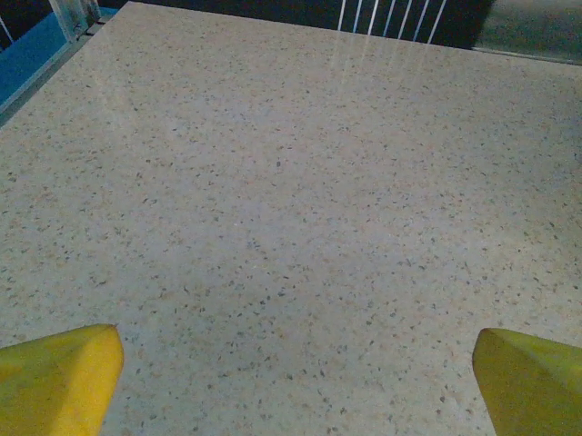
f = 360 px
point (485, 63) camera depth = 16.0 inches
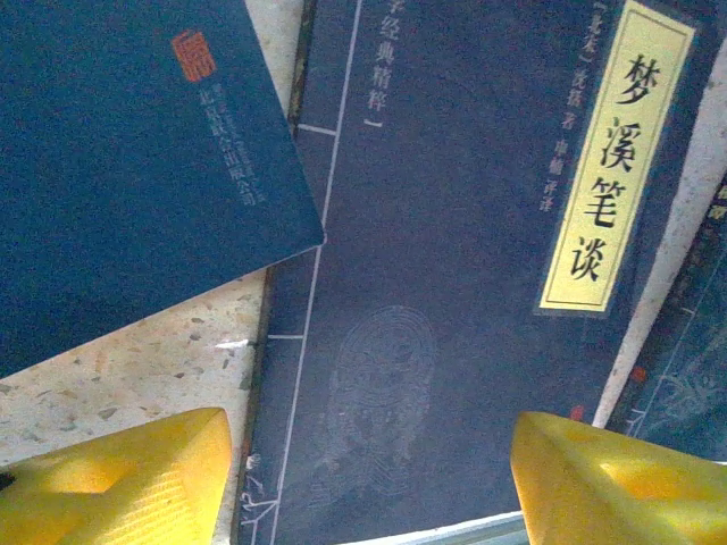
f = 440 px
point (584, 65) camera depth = 4.8 inches
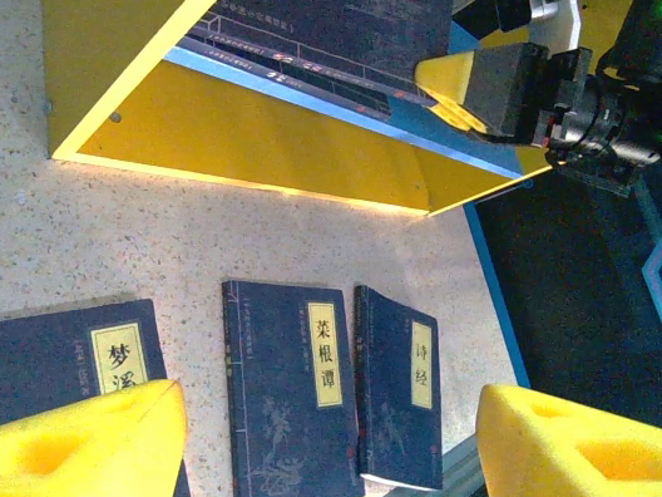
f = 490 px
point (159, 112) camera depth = 15.4 inches
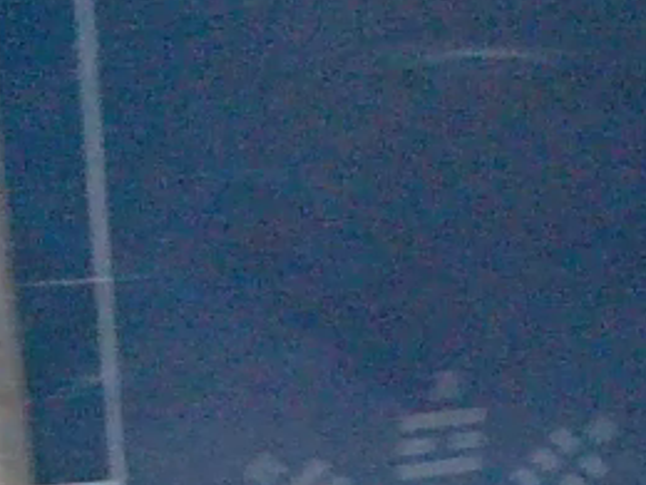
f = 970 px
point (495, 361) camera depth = 4.2 inches
